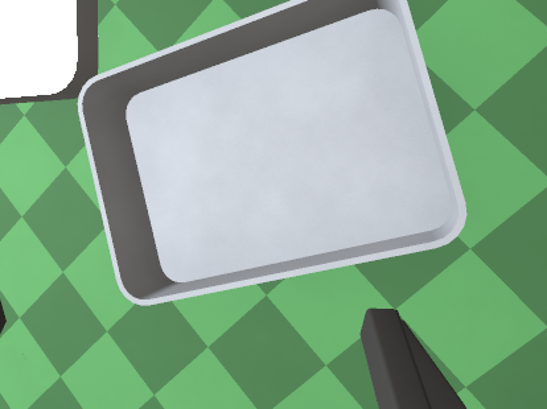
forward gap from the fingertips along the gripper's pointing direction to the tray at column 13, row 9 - 300 millimeters
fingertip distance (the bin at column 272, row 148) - 209 millimeters
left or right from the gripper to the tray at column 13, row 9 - Left
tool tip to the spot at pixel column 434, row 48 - 232 millimeters
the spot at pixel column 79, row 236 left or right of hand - Left
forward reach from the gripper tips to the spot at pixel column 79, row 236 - 201 millimeters
